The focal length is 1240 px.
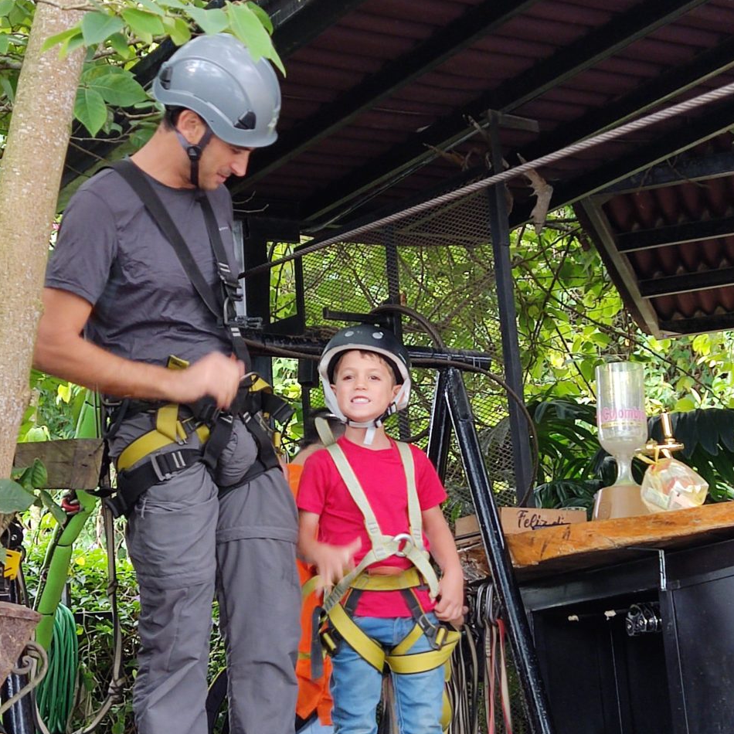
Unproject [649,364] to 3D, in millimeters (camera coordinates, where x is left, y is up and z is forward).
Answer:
(-2655, 25, 11647)

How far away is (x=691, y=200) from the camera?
22.6 ft

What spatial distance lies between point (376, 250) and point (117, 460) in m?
2.76

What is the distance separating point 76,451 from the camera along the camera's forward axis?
11.3 ft

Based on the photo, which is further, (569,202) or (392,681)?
(569,202)

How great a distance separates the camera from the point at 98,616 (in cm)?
763

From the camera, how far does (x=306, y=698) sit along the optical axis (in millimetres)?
4107

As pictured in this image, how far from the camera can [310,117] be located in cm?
554

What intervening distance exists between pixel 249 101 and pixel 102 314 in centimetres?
72

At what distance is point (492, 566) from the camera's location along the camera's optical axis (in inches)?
163

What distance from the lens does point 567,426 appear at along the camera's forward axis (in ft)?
22.4

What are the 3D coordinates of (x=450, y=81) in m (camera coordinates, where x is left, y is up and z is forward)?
(-0.36, 1.23, 5.34)

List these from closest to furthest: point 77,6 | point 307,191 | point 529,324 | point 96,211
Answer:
1. point 77,6
2. point 96,211
3. point 307,191
4. point 529,324

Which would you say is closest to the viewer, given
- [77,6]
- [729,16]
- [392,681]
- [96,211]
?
[77,6]

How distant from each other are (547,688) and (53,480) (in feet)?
6.70

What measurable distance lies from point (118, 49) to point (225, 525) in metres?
1.35

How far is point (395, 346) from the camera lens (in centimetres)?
432

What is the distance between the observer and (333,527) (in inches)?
166

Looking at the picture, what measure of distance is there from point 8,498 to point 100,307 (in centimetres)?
103

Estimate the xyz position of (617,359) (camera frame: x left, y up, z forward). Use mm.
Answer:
(-1747, 51, 8632)

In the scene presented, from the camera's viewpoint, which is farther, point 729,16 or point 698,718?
point 729,16

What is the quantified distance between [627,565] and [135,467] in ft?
5.60

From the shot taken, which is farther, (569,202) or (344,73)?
(569,202)
